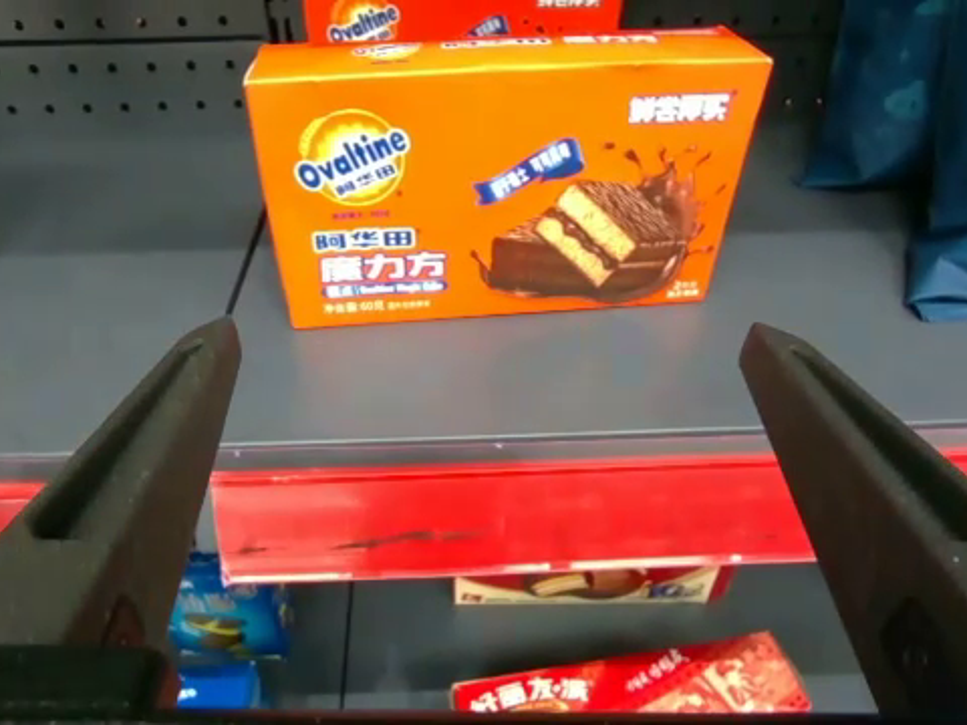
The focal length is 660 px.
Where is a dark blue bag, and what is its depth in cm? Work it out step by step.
Position in the image: (869, 152)
Edges: (829, 85), (930, 101)
Apparent size = sqrt((930 - 829)^2 + (101 - 85)^2) = 102 px
Actual size: about 5.3 cm
Distance = focal length * actual size / apparent size = 660 * 5.3 / 102 = 34.3 cm
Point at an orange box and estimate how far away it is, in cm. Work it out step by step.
Position in the image: (498, 172)
Edges: (264, 187), (739, 169)
Apparent size = sqrt((739 - 264)^2 + (187 - 169)^2) = 475 px
Actual size: about 17.4 cm
Distance = focal length * actual size / apparent size = 660 * 17.4 / 475 = 24.2 cm
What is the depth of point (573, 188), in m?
0.24
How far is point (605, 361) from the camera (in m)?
0.26
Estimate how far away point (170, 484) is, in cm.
9.0
